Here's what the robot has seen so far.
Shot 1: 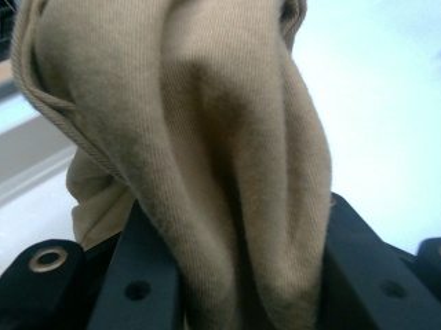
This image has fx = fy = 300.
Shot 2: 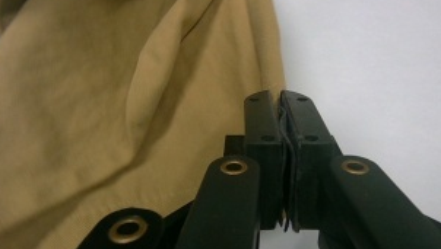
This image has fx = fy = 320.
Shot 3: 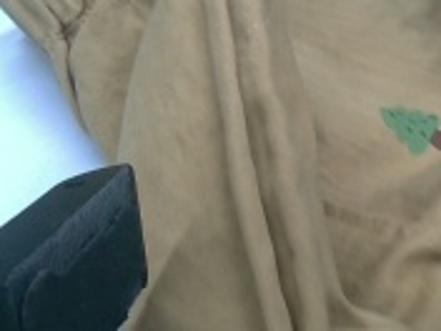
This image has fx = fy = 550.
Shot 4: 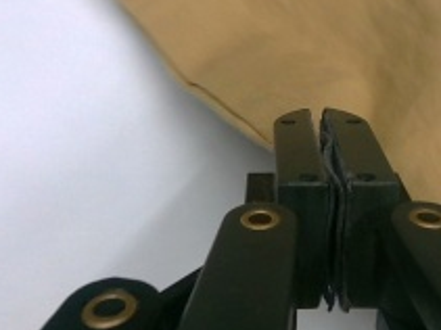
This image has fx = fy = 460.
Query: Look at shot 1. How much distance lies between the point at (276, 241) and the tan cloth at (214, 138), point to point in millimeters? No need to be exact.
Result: 26
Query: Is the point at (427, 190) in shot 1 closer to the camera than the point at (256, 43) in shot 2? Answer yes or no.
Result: no
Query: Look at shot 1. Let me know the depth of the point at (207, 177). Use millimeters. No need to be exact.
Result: 69
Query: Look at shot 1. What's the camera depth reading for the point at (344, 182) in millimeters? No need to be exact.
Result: 293
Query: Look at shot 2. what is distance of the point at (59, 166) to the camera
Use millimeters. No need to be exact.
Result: 119
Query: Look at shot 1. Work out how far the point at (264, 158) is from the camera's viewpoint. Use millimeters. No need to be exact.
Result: 62
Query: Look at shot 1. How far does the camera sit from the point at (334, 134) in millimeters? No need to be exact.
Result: 330
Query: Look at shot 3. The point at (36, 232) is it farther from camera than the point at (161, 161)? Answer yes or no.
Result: no
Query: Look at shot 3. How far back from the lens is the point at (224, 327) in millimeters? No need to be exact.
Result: 122
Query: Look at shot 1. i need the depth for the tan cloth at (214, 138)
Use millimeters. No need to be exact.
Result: 66
